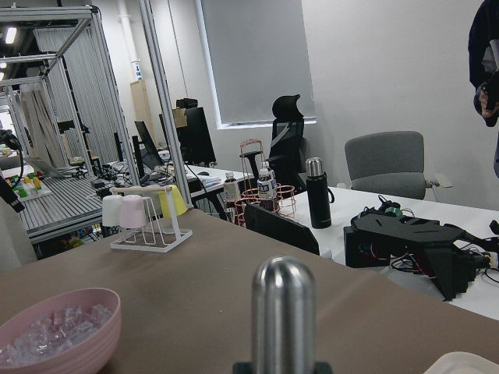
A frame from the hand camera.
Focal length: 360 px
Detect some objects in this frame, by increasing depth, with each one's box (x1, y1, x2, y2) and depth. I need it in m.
- pink bowl: [0, 288, 121, 374]; 0.514 m
- pink cup: [119, 195, 147, 228]; 1.026 m
- white cup: [102, 195, 122, 227]; 1.065 m
- white cup rack: [111, 185, 193, 253]; 1.070 m
- yellow cup: [159, 185, 187, 218]; 1.097 m
- black computer monitor: [244, 203, 320, 256]; 1.124 m
- black thermos bottle: [306, 157, 334, 228]; 1.235 m
- clear plastic bottle: [257, 168, 277, 211]; 1.321 m
- clear plastic bottle: [224, 172, 240, 208]; 1.355 m
- copper wire basket: [235, 185, 296, 227]; 1.519 m
- gray office chair: [345, 131, 432, 199]; 2.131 m

